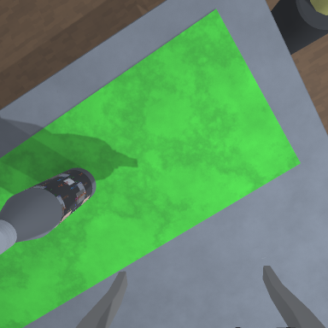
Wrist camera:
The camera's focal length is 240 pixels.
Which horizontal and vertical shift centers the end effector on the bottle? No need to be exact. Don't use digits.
Left: sixteen centimetres, up: zero centimetres.
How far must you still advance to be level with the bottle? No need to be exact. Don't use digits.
Nine centimetres.
